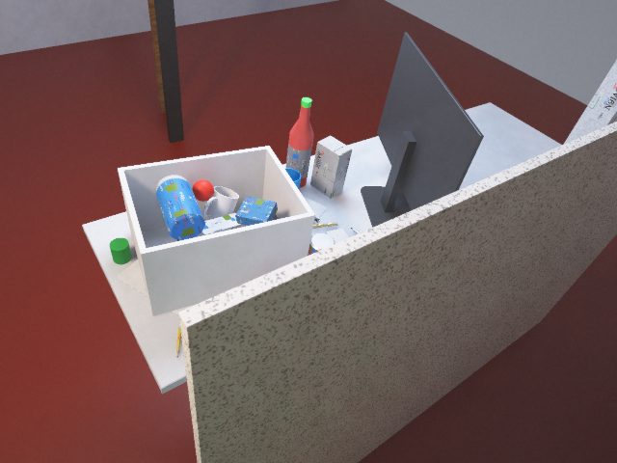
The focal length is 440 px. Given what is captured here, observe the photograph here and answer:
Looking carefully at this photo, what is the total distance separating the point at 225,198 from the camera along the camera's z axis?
3.801 feet

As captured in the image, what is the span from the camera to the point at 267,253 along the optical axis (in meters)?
1.072

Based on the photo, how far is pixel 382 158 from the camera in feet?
5.465

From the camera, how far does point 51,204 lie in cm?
246.6

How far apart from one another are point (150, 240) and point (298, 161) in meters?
0.507

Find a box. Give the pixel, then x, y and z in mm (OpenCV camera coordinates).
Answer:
(255,211), at (-132, -49, 1100)

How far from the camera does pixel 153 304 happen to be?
1.019 m

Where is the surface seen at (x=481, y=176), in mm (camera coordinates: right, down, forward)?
(658, -211, 1671)

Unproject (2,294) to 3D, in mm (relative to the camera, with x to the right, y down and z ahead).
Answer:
(-1408, 291, 2021)

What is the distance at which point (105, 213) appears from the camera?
8.115ft

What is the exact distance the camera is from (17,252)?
7.229 feet

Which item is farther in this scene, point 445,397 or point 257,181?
point 445,397

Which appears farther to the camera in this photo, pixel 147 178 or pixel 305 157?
pixel 305 157

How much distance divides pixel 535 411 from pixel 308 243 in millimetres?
1525

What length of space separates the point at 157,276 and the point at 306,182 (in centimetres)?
66.9

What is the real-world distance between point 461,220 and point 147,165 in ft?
2.559

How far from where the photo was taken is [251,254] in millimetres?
1048

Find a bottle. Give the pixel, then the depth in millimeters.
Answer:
(301, 143), 1347 millimeters

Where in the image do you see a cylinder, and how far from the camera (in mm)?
(120, 251), 1114 mm

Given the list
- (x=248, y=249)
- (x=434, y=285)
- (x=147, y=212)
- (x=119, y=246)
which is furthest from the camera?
(x=147, y=212)
